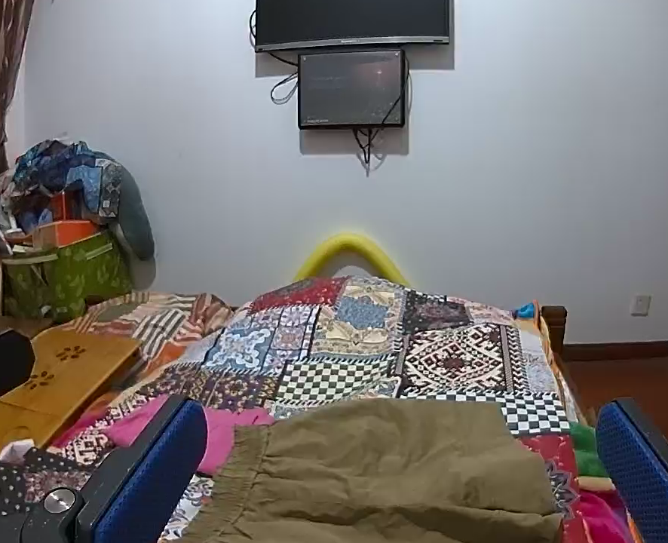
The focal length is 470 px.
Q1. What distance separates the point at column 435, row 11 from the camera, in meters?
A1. The z-distance from the camera to the point at column 435, row 11 is 1.481 m.

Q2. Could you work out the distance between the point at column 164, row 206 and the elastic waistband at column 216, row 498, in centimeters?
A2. Measured point to point, the point at column 164, row 206 and the elastic waistband at column 216, row 498 are 166.9 cm apart.

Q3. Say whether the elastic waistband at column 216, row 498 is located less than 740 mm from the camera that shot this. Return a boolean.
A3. true

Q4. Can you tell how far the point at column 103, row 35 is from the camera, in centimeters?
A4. The distance between the lens and the point at column 103, row 35 is 178.8 cm.

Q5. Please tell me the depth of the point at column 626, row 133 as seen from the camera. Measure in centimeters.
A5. The distance from the camera to the point at column 626, row 133 is 151.1 cm.

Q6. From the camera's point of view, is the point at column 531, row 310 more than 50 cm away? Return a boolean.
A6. true

